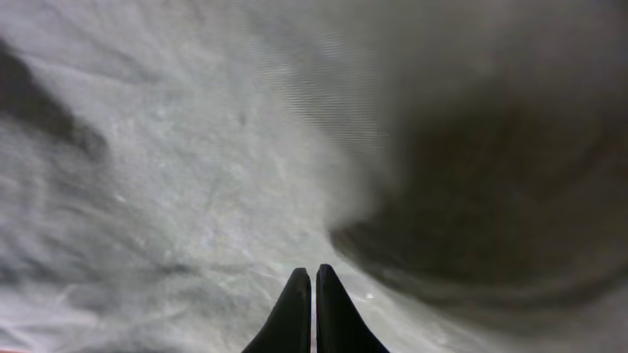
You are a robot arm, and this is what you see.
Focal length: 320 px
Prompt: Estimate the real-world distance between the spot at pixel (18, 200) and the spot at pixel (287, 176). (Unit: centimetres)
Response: ~18 cm

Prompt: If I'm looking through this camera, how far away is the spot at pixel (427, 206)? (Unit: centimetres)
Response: ~12 cm

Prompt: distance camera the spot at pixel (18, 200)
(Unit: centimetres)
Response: ~19 cm

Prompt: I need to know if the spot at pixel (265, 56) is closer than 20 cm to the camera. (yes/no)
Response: yes

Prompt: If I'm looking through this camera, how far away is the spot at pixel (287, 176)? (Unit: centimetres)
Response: ~14 cm

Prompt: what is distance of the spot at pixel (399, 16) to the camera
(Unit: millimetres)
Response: ~103 mm

